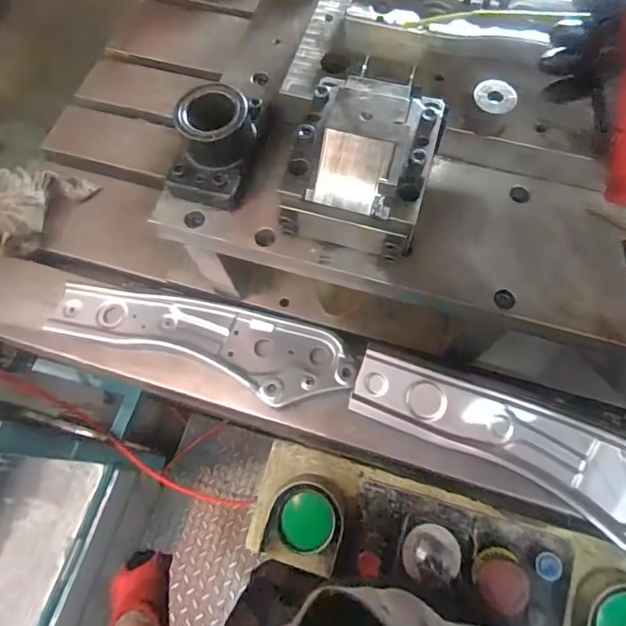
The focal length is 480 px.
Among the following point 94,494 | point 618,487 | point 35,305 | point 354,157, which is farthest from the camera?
point 94,494

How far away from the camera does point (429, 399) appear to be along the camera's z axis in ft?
1.853

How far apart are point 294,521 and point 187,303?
326 mm

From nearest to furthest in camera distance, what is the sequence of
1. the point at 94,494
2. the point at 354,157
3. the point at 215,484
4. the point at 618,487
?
the point at 354,157 → the point at 618,487 → the point at 94,494 → the point at 215,484

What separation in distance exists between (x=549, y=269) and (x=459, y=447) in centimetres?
22.3

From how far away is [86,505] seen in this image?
1.047m

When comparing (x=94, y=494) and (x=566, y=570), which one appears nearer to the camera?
(x=566, y=570)

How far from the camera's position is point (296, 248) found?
18.88 inches

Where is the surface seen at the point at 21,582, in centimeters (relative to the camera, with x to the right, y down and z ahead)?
(-54.7, 49.7, 101.0)

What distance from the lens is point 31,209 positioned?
2.346ft

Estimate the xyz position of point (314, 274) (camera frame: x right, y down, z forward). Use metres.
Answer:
(0.002, -0.040, 0.478)

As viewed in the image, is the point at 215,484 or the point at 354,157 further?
the point at 215,484

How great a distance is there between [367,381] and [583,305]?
0.248 m

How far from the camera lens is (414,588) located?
1.994ft

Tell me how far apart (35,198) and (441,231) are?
604mm

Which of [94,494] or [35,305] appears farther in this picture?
[94,494]

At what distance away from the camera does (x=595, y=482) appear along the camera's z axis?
1.704 feet

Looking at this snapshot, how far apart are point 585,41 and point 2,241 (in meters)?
0.766

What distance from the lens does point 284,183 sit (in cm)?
43.5

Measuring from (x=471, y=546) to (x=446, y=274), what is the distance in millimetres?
354

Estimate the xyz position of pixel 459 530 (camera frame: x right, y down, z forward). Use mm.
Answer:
(180, 258, 623)

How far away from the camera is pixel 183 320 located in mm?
692

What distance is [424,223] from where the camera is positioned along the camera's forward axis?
0.484m
